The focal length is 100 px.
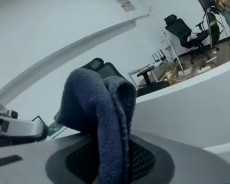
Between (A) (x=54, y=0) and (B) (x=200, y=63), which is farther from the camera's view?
(B) (x=200, y=63)

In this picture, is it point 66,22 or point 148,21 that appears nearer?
point 66,22

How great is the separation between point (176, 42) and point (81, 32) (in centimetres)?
219.2

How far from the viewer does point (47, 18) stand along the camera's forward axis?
40.12 inches

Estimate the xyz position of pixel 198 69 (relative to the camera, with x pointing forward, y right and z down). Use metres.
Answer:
(1.319, 1.397, -0.340)

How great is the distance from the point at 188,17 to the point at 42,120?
322.9 centimetres

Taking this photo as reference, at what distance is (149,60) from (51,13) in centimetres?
199.8

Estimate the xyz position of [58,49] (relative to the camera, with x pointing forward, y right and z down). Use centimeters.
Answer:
(109.2, -72.9, -53.9)

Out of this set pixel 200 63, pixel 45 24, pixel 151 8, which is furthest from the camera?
pixel 151 8

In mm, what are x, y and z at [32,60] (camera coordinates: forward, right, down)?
(950, -1003, -365)

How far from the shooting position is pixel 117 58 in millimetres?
1630

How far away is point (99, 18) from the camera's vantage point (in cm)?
139.0

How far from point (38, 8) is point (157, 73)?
6.511ft

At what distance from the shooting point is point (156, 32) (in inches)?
83.34

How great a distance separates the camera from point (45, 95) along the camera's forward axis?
3.696 ft

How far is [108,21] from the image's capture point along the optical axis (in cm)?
145.5

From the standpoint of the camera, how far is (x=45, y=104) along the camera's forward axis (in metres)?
1.12

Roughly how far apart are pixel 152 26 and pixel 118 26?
0.99m

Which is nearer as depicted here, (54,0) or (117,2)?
(54,0)

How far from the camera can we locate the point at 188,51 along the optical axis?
6.336 ft

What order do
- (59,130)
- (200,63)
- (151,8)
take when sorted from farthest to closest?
(151,8) → (200,63) → (59,130)

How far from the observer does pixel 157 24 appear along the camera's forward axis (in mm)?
2101

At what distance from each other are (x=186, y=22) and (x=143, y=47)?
120.2 cm
